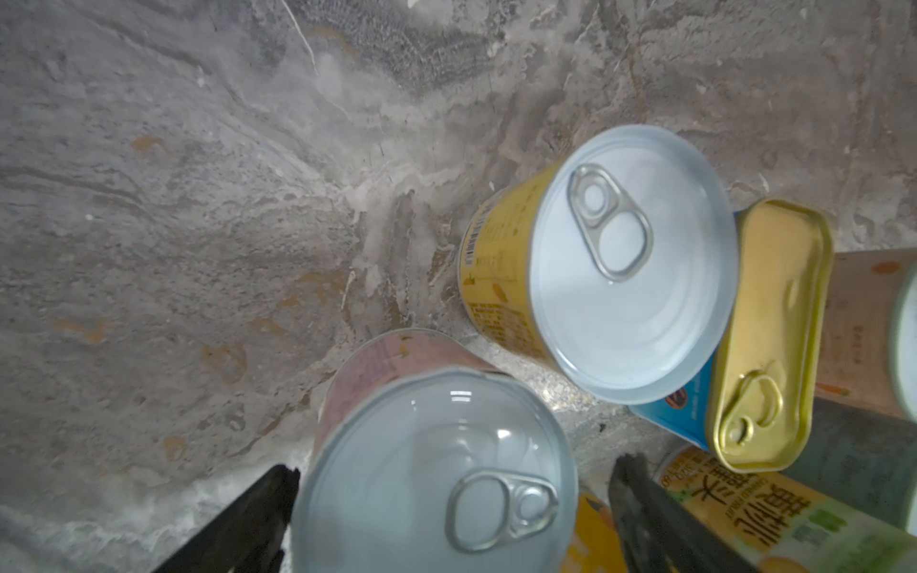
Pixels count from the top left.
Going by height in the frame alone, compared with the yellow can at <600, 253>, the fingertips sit lower.
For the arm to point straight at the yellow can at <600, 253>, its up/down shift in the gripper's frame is 2.2 in up.
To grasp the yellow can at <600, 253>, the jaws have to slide right.
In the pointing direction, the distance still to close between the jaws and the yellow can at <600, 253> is 1.0 in.
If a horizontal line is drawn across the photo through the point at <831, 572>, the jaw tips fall above it.
